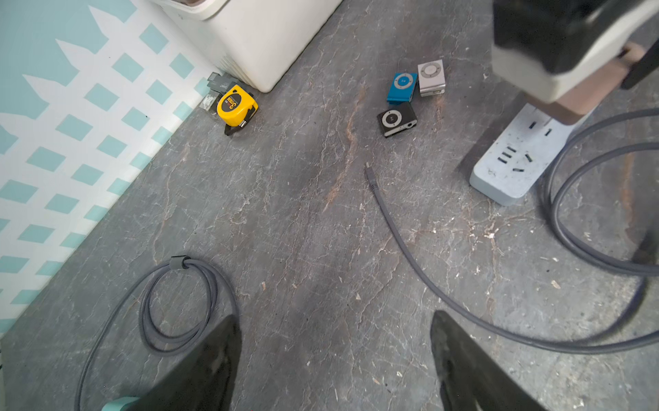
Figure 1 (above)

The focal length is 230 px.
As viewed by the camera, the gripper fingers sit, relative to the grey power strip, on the left.
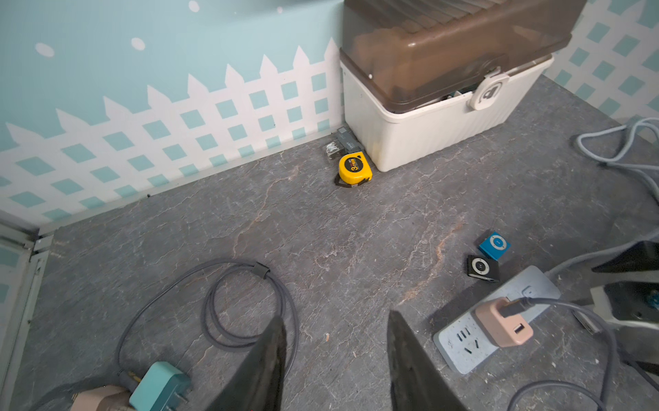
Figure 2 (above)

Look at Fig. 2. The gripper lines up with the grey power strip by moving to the right.
